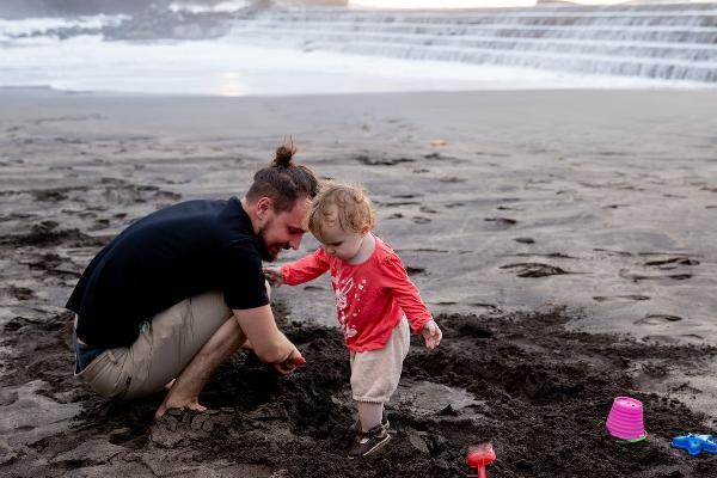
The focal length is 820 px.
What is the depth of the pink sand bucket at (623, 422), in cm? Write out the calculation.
Edges: (626, 396), (626, 441)
Actual size ≈ 15.4 cm
Size in pixels = 441 − 396 = 45 px
Distance from the camera = focal length × actual size / size in pixels = 820 × 15.4 / 45 = 280.6 cm
